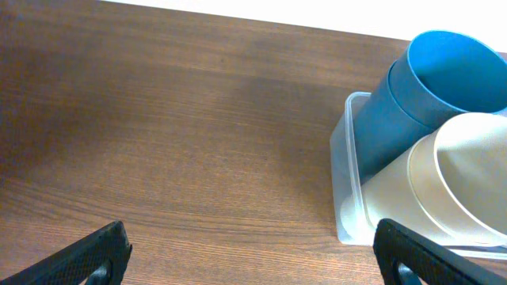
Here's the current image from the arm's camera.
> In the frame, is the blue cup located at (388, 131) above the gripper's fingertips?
yes
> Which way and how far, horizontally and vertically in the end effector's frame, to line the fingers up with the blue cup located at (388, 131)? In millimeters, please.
right by 136 mm, down by 30 mm
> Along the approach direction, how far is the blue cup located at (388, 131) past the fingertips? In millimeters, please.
about 166 mm
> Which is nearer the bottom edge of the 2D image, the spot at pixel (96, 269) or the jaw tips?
the spot at pixel (96, 269)
